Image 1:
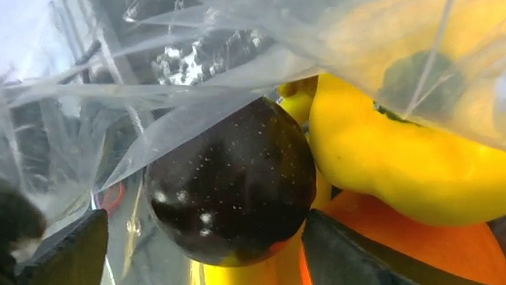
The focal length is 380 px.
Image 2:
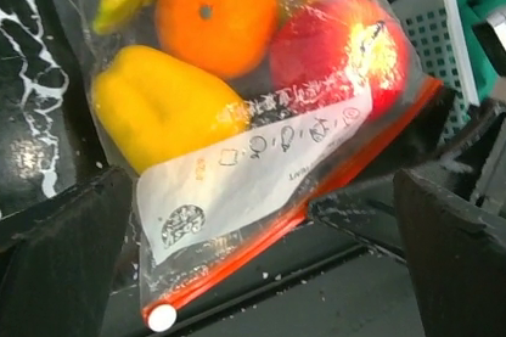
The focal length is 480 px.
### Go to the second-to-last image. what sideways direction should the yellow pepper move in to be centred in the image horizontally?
left

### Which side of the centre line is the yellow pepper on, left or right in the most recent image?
left

